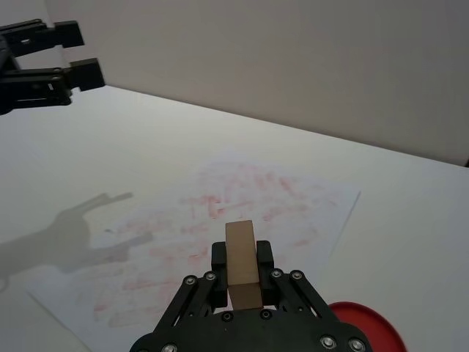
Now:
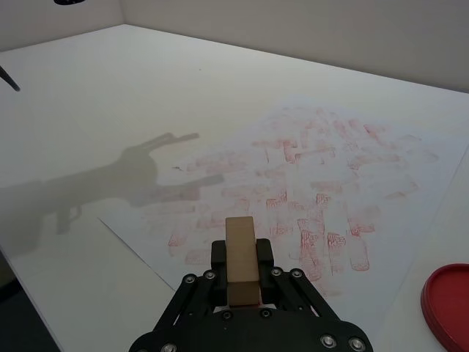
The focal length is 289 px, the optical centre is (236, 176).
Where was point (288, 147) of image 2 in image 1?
[212, 203]
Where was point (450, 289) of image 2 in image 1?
hidden
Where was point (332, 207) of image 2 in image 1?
hidden
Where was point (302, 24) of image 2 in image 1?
[230, 84]
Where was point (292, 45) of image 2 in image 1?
[223, 102]
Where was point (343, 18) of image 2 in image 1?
[263, 81]
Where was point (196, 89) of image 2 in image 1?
[132, 148]
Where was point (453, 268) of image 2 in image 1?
[336, 305]
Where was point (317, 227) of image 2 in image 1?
hidden
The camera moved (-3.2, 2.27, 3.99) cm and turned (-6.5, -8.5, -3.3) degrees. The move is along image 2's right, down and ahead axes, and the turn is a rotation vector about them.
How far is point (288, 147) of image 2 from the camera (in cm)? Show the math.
Same point in image 1: (212, 203)
Lens distortion: small
Without the rotation = (212, 203) rotated by (6.5, 8.5, 3.3) degrees = (254, 170)
Parallax in x = 254 - 288 = -34 px
Pixels from centre = 254 - 236 = 18 px
Depth = (focal length * move right - pixels from centre * move ahead) / parallax = (289 * (-3.2) - 18 * 3.99) / (-34) = (-924.8 - 71.82) / (-34) = -996.62 / (-34) = 29.3 cm
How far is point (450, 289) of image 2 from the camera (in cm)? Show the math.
Same point in image 1: hidden, so can't triangulate
Estimated depth ~ 17.2 cm
